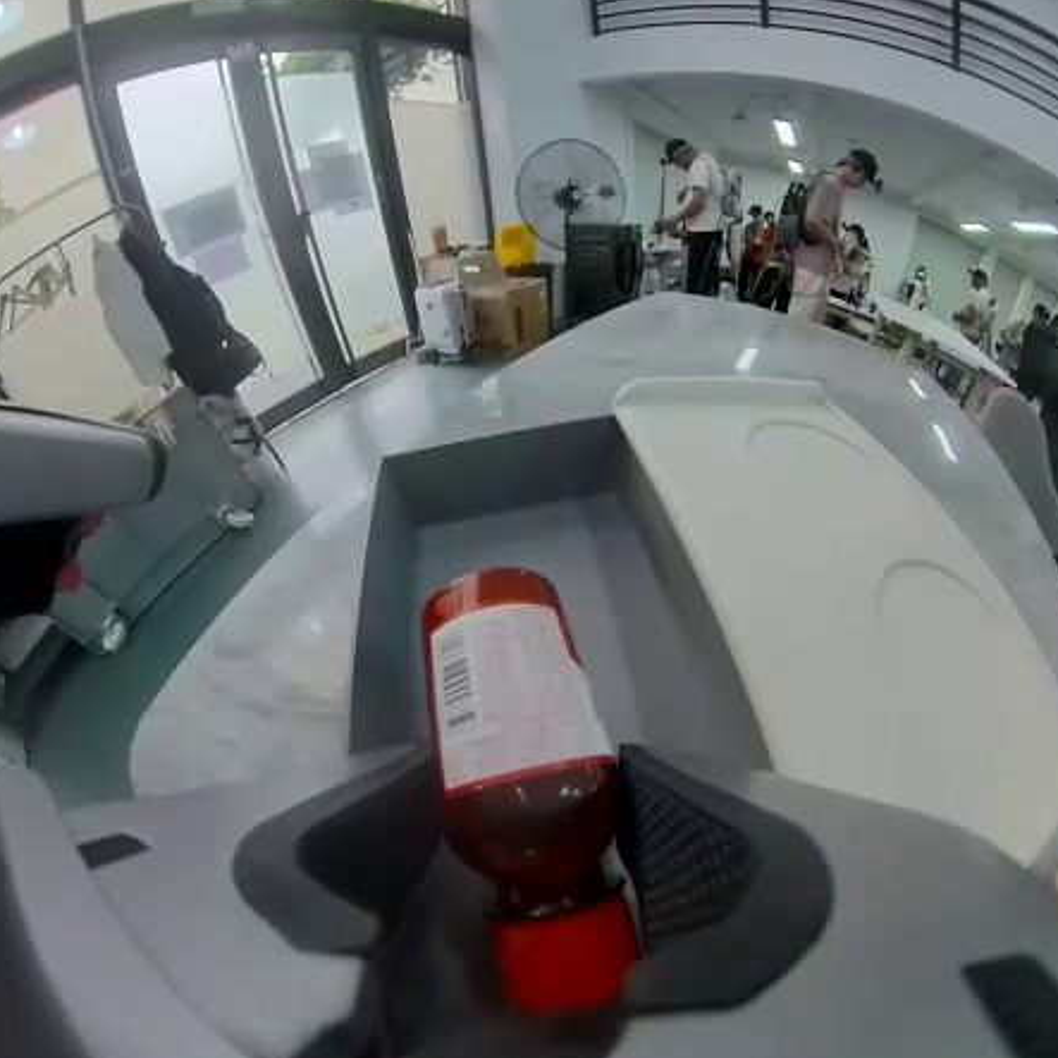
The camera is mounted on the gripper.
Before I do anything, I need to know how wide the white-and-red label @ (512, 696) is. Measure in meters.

0.036 m.

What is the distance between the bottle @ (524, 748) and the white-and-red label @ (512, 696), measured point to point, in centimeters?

1.2 cm.

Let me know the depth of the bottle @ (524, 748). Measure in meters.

0.069 m.

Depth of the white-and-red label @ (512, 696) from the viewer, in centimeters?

7.6 cm.

